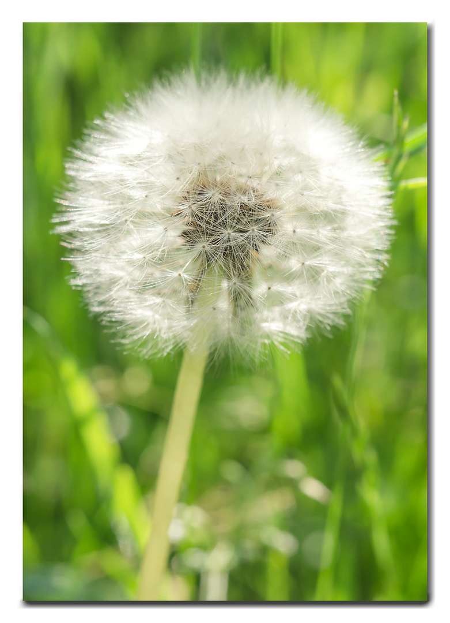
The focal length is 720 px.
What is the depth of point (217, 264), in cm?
9.2
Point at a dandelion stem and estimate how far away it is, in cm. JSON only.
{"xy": [173, 468], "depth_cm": 9.6}
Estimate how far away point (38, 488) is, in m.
0.13
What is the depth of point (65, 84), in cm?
13.8
